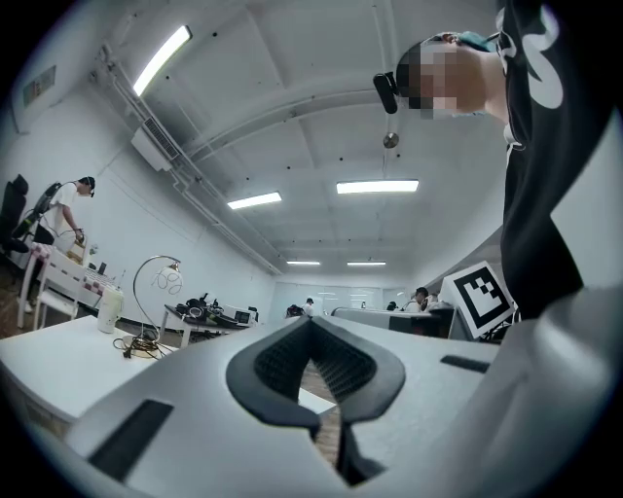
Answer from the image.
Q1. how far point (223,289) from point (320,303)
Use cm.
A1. Estimated: 337.0 cm.

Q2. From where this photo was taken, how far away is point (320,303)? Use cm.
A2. 523.1 cm.

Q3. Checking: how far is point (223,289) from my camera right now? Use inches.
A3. Its depth is about 150.2 in.

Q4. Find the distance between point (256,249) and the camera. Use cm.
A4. About 512.2 cm from the camera.

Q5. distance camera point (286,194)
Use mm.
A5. Estimated at 3363 mm.

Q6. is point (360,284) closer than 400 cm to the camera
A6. No.

